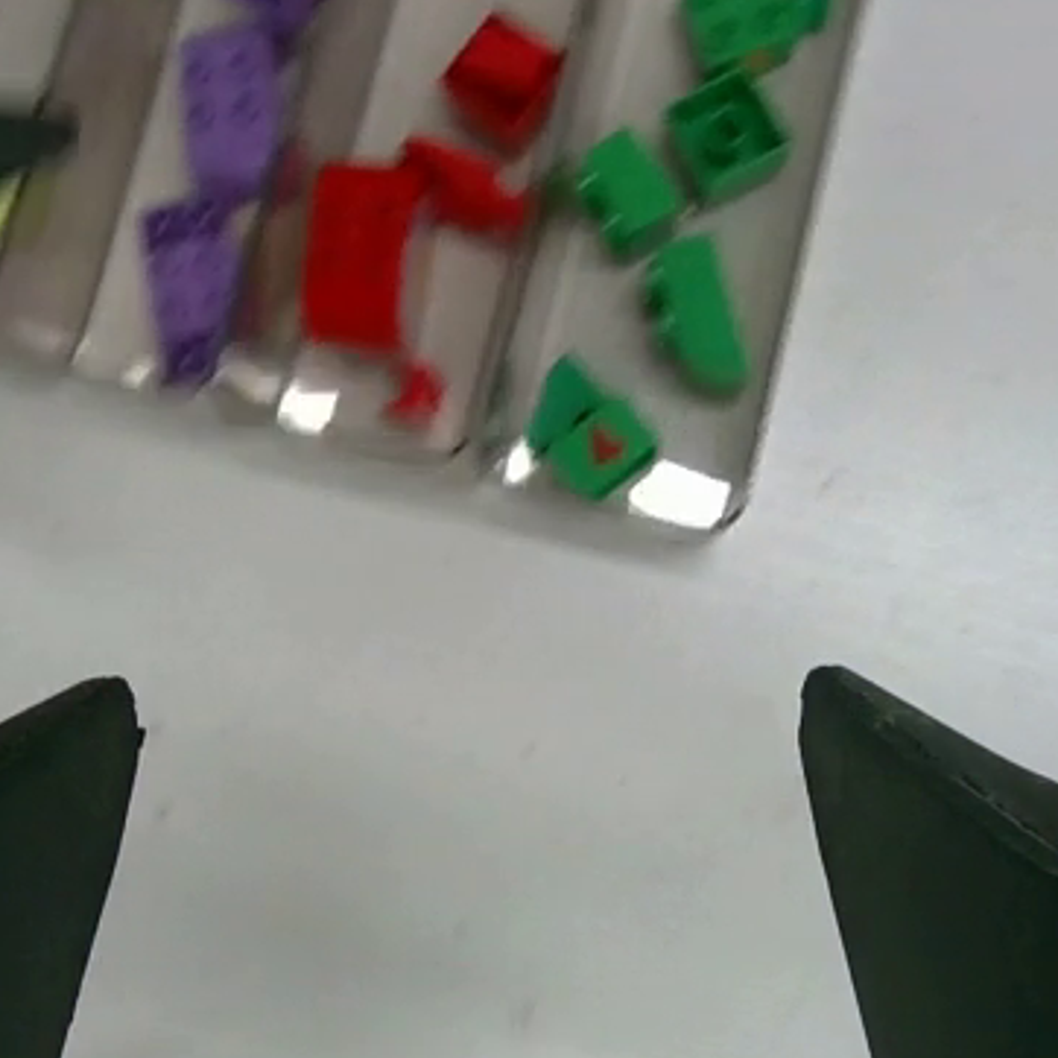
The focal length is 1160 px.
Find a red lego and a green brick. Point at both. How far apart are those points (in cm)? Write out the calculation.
Red lego: pixel (504, 74), depth ≈ 36.9 cm
Green brick: pixel (743, 21), depth ≈ 37.5 cm
Gap in the image plane ≈ 8.1 cm
Depth gap = 37.5 − 36.9 = 0.6 cm
Distance = √(gap in the image plane² + depth gap²) = √(8.1² + 0.6²) = 8.1 cm
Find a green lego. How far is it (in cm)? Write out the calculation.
Pixel: (729, 138)
Opposite edges: (699, 90), (754, 186)
Size in the image = √((754 − 699)² + (186 − 90)²) = 111 px
Physical size ≈ 3.7 cm
Distance = focal length × physical size ÷ size in the image = 1160 × 3.7 ÷ 111 = 38.7 cm
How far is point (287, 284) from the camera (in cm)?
40.2
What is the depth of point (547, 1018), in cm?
37.3
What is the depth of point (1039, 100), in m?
0.383
